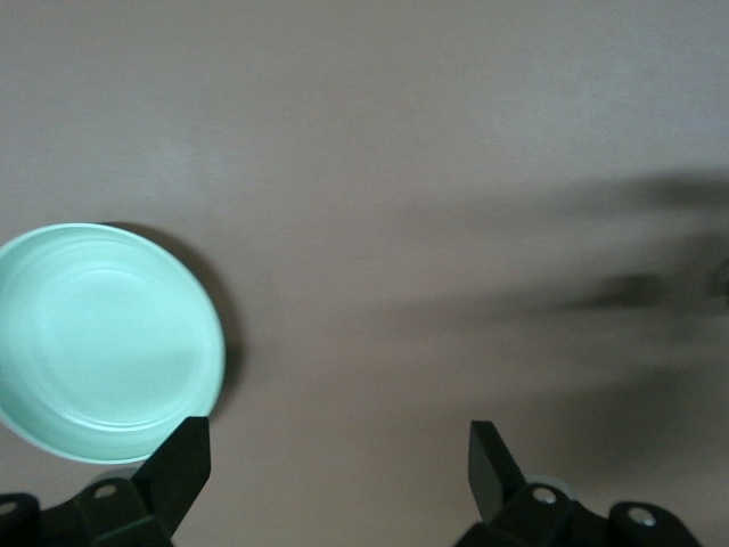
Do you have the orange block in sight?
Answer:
No.
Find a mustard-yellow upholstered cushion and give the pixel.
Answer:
Can't see any mustard-yellow upholstered cushion.
